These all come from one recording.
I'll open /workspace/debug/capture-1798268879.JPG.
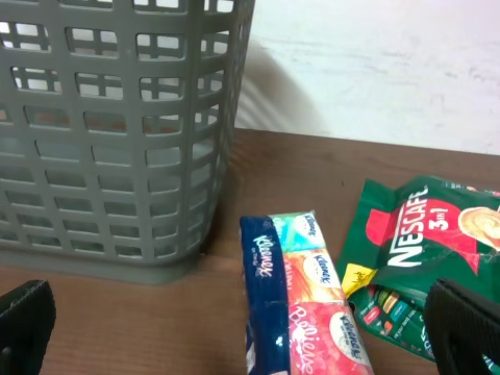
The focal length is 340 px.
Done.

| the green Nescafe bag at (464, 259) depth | 0.267 m |
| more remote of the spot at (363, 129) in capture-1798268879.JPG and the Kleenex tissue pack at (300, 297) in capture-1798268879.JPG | the spot at (363, 129) in capture-1798268879.JPG |
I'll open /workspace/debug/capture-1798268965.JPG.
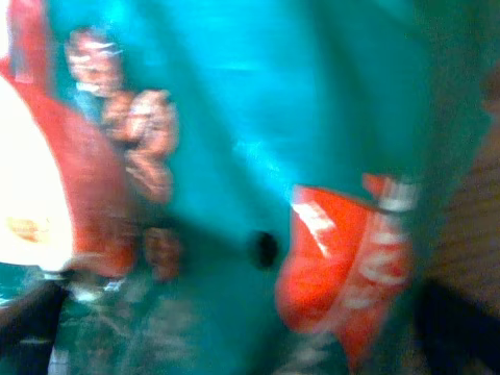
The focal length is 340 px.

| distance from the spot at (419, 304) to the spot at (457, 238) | 0.022 m |
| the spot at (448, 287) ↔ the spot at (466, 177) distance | 0.033 m |
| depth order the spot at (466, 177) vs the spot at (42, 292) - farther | the spot at (466, 177) |
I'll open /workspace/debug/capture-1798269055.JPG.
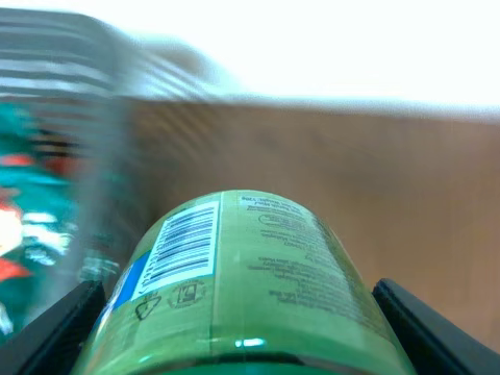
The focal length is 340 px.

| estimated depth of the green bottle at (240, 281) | 0.066 m |
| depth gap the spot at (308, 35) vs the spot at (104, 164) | 0.144 m |
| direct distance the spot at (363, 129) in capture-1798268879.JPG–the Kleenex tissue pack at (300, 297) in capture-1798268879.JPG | 0.448 m |
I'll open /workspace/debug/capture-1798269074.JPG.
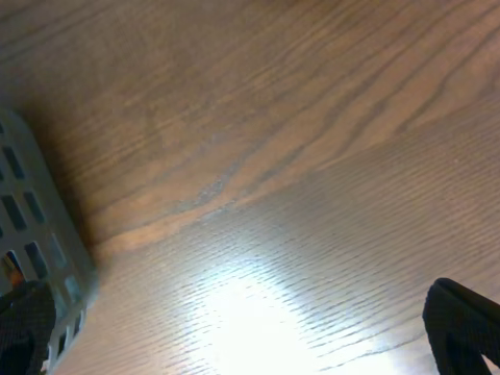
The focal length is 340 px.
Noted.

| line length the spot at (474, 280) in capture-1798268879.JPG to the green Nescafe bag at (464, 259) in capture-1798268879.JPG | 0.019 m |
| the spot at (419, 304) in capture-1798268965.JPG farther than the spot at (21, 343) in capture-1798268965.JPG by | 0.027 m |
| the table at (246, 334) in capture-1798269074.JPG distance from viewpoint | 0.299 m |
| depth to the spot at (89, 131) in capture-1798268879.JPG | 0.195 m |
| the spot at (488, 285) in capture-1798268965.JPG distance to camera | 0.093 m |
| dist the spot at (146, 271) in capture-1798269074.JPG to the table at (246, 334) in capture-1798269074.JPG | 0.105 m |
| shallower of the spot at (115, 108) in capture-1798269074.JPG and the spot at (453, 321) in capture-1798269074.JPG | the spot at (453, 321) in capture-1798269074.JPG |
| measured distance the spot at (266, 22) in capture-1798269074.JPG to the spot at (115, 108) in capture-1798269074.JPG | 0.140 m |
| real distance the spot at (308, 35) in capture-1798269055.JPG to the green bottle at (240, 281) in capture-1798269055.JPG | 0.452 m |
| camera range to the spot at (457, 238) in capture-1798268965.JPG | 0.096 m |
